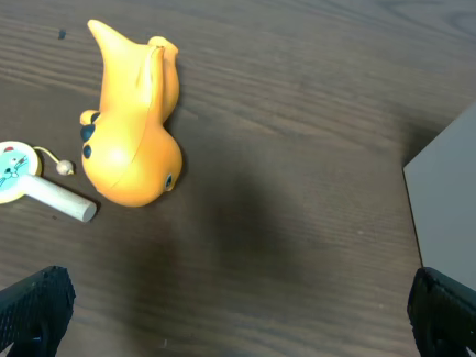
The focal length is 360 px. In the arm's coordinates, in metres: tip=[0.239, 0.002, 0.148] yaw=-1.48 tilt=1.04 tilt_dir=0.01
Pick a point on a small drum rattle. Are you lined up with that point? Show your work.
Small drum rattle: at (2, 174)
Spot straight below the gripper: (194, 346)
Error right in the image ≈ -0.150 m
Error up in the image ≈ 0.108 m
Image right, in the arm's axes = (cos(yaw), sin(yaw)) = (cos(-1.48), sin(-1.48)) = (0.091, -0.996)
Image up, in the arm's axes = (-sin(yaw), cos(yaw)) = (0.996, 0.091)
Move = error right × image right + error up × image up = -0.150 × (0.091, -0.996) + 0.108 × (0.996, 0.091) = (0.094, 0.159) m
Goal = tip + move = (0.239, 0.002) + (0.094, 0.159) = (0.333, 0.161) m
Length of the move = √(0.094² + 0.159²) = 0.185 m
Lined up (within 0.02 m)? 0.185 ≥ 0.02, so no
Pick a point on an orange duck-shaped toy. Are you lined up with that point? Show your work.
Orange duck-shaped toy: at (131, 154)
Spot straight below the gripper: (194, 346)
Error right in the image ≈ -0.051 m
Error up in the image ≈ 0.101 m
Image right, in the arm's axes = (cos(yaw), sin(yaw)) = (cos(-1.48), sin(-1.48)) = (0.091, -0.996)
Image up, in the arm's axes = (-sin(yaw), cos(yaw)) = (0.996, 0.091)
Move = error right × image right + error up × image up = -0.051 × (0.091, -0.996) + 0.101 × (0.996, 0.091) = (0.096, 0.060) m
Goal = tip + move = (0.239, 0.002) + (0.096, 0.060) = (0.335, 0.062) m
Length of the move = √(0.096² + 0.060²) = 0.113 m
Lined up (within 0.02 m)? 0.113 ≥ 0.02, so no
